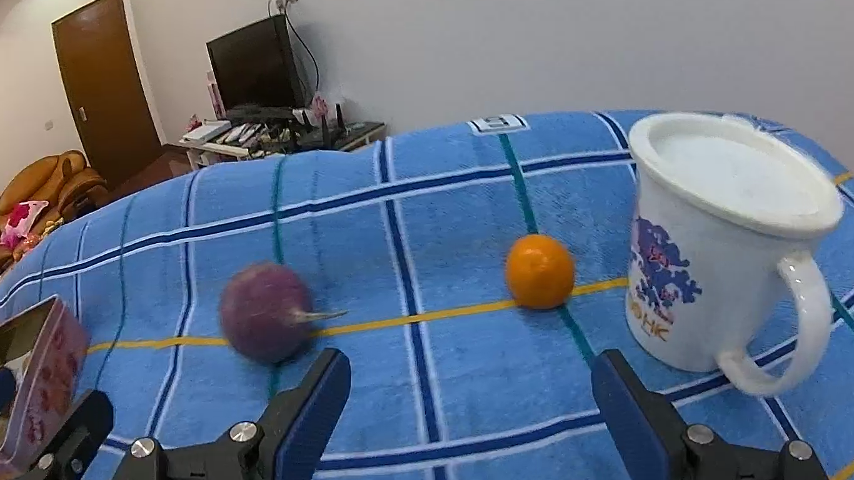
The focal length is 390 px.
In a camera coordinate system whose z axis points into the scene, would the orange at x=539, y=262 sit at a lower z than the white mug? No.
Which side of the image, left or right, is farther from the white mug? Left.
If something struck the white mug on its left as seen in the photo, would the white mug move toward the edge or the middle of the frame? The edge.
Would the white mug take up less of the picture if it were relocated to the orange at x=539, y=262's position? Yes.
